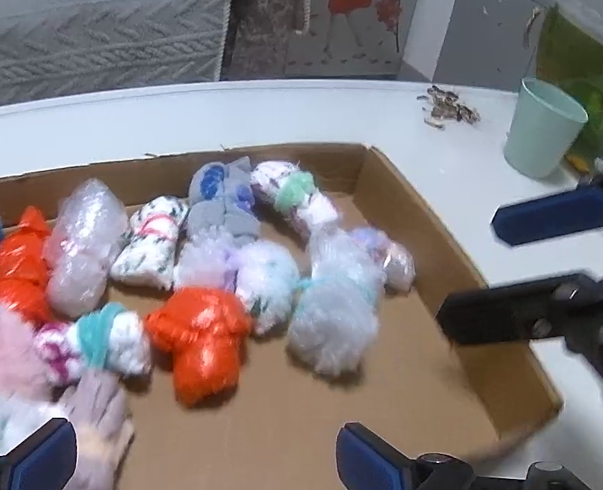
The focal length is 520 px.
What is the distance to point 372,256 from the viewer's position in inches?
12.30

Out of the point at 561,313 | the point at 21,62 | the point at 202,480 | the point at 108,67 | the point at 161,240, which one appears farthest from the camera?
the point at 108,67

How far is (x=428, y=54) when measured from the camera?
5.267ft

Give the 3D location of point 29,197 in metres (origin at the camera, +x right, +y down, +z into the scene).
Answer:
(-0.164, -0.033, 0.287)

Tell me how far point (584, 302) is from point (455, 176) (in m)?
0.36

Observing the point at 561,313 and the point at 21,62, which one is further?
the point at 21,62

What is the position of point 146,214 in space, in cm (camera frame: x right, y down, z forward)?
(-9.1, -1.9, 30.0)

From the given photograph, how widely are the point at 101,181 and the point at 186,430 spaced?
6.14 inches

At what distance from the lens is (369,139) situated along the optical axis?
0.48 meters

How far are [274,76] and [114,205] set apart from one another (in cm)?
114.0

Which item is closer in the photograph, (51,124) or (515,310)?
(515,310)

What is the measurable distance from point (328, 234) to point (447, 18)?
1.44 meters

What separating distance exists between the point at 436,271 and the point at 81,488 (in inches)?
9.17

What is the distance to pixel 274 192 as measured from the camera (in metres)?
0.33

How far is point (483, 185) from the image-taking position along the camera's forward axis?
18.26 inches

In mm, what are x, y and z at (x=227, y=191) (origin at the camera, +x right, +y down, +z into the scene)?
(-44, -33, 313)

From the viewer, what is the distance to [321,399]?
260 mm

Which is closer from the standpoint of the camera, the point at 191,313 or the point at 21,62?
the point at 191,313

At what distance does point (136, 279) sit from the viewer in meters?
0.28

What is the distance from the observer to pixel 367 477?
0.392 ft

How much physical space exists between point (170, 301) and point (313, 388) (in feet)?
0.28

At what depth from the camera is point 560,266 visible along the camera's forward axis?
401mm

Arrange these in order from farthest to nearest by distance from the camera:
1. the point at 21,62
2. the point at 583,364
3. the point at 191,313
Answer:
the point at 21,62 → the point at 583,364 → the point at 191,313
